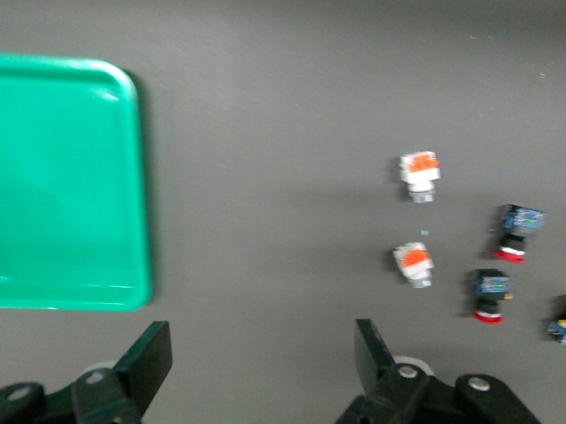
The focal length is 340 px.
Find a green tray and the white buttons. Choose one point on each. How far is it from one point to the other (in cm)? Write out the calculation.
Green tray: pixel (62, 176), depth ≈ 45.8 cm
White buttons: pixel (413, 261), depth ≈ 46.9 cm
Difference in the image plane ≈ 49.0 cm
Depth difference = 46.9 − 45.8 = 1.1 cm
Total distance = √(difference in the image plane² + depth difference²) = √(49.0² + 1.1²) = 49.0 cm
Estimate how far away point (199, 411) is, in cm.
57.8
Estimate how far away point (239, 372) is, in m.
0.556
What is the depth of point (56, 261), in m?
0.494
